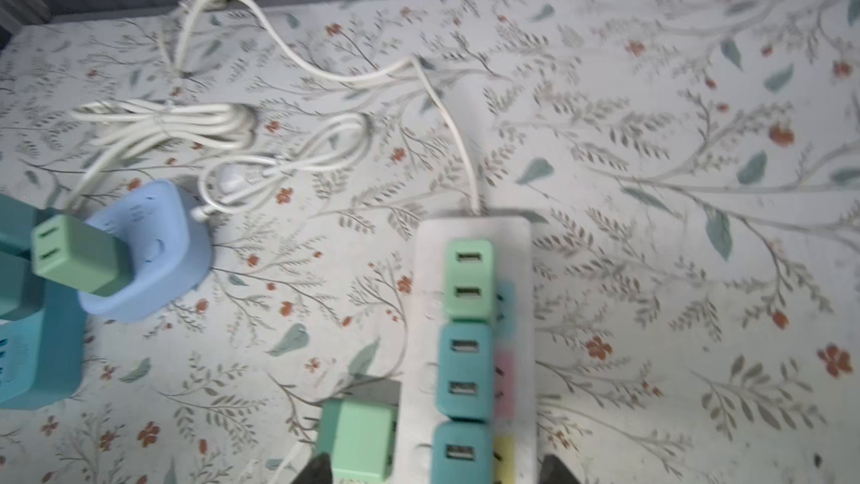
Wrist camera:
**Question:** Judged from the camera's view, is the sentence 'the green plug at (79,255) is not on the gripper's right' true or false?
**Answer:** true

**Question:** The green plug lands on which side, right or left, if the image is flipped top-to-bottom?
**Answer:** left

